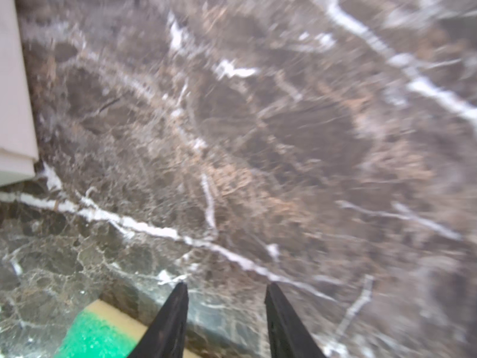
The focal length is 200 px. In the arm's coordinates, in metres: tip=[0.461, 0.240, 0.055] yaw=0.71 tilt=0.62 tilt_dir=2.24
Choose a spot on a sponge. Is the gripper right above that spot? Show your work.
Sponge: at (105, 333)
Going straight down, the gripper lands at: (224, 273)
Error right in the picture ~ -0.063 m
Error up in the picture ~ -0.025 m
Picture right, in the arm's axes = (cos(yaw), sin(yaw)) = (cos(0.71), sin(0.71)) = (0.758, 0.652)
Picture up, in the arm's axes = (-sin(yaw), cos(yaw)) = (-0.652, 0.758)
Move = error right * picture right + error up * picture up = -0.063 * (0.758, 0.652) + (-0.025) * (-0.652, 0.758) = (-0.031, -0.060) m
Goal = tip + move = (0.461, 0.240) + (-0.031, -0.060) = (0.430, 0.180) m
Distance to move = sqrt((-0.031)**2 + (-0.060)**2) = 0.068 m
Lined up (within 0.02 m)? 0.068 >= 0.02, so no
